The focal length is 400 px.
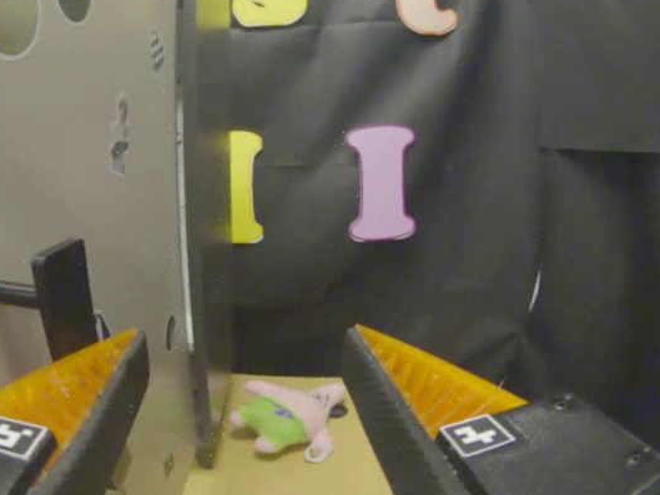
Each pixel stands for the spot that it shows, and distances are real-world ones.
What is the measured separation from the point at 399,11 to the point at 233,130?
539 mm

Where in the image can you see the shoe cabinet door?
[25,136]

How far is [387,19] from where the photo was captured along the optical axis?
0.816 meters

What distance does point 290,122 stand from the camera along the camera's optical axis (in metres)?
0.883

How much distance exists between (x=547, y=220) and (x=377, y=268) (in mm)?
453

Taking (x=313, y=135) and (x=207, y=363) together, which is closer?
(x=207, y=363)

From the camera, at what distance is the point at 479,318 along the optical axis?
3.296ft

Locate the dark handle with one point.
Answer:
(56, 298)

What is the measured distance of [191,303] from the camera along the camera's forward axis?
1.573ft

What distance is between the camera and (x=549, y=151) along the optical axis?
33.36 inches

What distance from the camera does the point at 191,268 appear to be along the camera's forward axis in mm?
466

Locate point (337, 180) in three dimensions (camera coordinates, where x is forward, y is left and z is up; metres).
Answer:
(0.918, -0.019, 0.176)

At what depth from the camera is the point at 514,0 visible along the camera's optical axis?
0.781 metres

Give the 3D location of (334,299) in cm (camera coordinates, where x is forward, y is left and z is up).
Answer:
(100.0, -1.6, -15.0)

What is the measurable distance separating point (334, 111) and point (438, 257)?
18.51 inches

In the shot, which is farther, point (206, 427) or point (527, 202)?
point (527, 202)

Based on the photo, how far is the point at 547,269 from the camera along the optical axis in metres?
0.909

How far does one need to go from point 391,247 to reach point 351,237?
0.333ft
